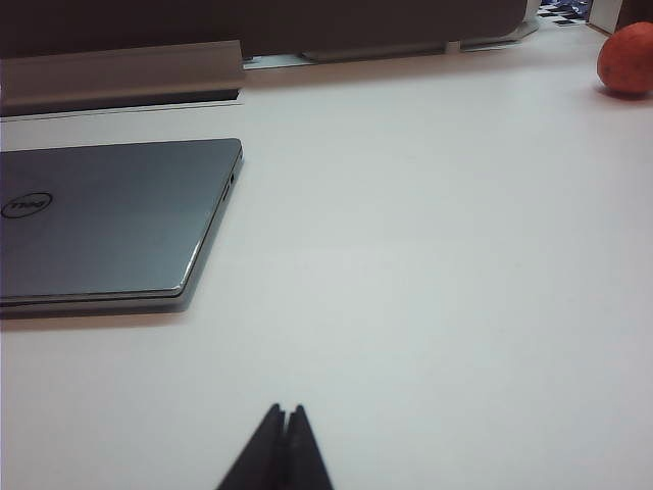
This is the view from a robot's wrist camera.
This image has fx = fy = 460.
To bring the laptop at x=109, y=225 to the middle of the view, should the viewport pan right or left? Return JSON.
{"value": "left"}

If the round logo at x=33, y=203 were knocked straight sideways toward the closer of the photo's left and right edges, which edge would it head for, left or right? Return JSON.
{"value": "left"}

